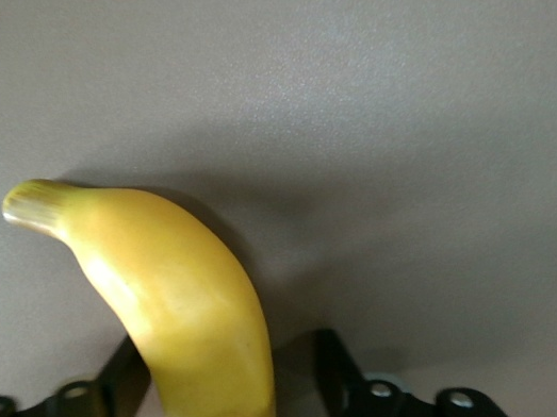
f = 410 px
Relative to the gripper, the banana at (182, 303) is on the left.
